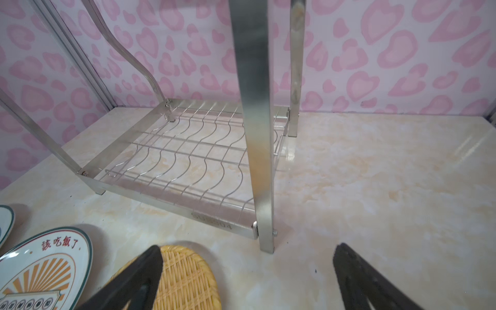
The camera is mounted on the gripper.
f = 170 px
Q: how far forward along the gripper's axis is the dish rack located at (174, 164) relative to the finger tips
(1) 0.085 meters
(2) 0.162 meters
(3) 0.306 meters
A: (3)
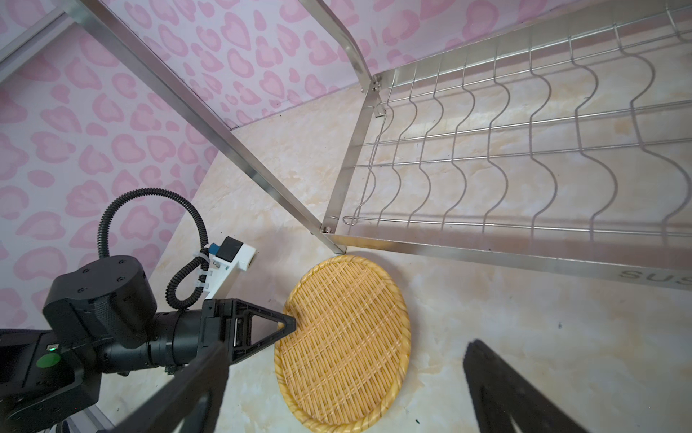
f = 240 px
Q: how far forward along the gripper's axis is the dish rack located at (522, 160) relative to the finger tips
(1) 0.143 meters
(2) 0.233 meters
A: (2)
